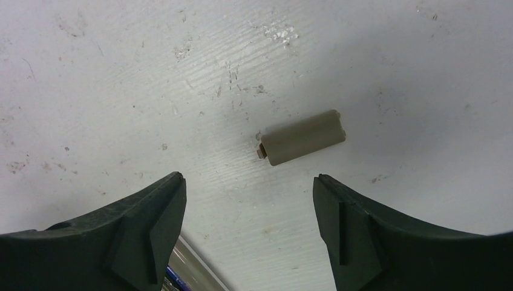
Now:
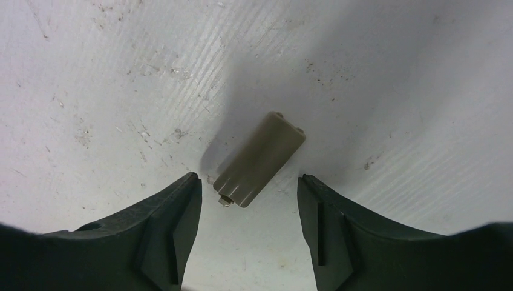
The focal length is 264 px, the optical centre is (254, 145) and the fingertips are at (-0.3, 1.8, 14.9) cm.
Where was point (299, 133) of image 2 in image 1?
[342, 134]
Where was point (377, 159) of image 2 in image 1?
[383, 179]
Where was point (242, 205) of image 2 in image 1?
[271, 163]
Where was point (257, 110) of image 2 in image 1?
[326, 104]
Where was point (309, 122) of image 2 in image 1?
[353, 131]
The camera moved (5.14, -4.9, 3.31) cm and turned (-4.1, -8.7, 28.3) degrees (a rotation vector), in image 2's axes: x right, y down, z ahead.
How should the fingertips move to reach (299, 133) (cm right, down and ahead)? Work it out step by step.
In image 1: (342, 134)
Lens distortion: small
Without the rotation = (342, 134) rotated by (4.1, 8.7, -28.3) degrees = (367, 61)
Disparity in y = 61 - 133 = -72 px
Pixels from centre = 61 - 145 = -84 px
Depth = (focal length * move down - pixels from centre * move ahead) / disparity = (264 * (-4.9) - (-84) * 3.31) / (-72) = (-1293.6 - (-278.04)) / (-72) = -1015.56 / (-72) = 14.1 cm
Right of the camera = (x - centre x) * depth / focal length = (299 - 254) * 14.1 / 264 = 2.4 cm
Down from the camera = (y - centre y) * depth / focal length = (133 - 145) * 14.1 / 264 = -0.6 cm
Offset = (right, down, depth) - fingertips = (2.4, -0.6, 14.1) - (-0.3, 1.8, 14.9) = (2.7, -2.4, -0.8) cm
Between the fingers? no
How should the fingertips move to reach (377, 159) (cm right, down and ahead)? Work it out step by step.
In image 1: (383, 179)
Lens distortion: small
Without the rotation = (383, 179) rotated by (4.1, 8.7, -28.3) degrees = (432, 81)
Disparity in y = 81 - 159 = -78 px
Pixels from centre = 81 - 145 = -64 px
Depth = (focal length * move down - pixels from centre * move ahead) / disparity = (264 * (-4.9) - (-64) * 3.31) / (-78) = (-1293.6 - (-211.84)) / (-78) = -1081.76 / (-78) = 13.9 cm
Right of the camera = (x - centre x) * depth / focal length = (377 - 254) * 13.9 / 264 = 6.5 cm
Down from the camera = (y - centre y) * depth / focal length = (159 - 145) * 13.9 / 264 = 0.7 cm
Offset = (right, down, depth) - fingertips = (6.5, 0.7, 13.9) - (-0.3, 1.8, 14.9) = (6.8, -1.1, -1.0) cm
Between the fingers? no
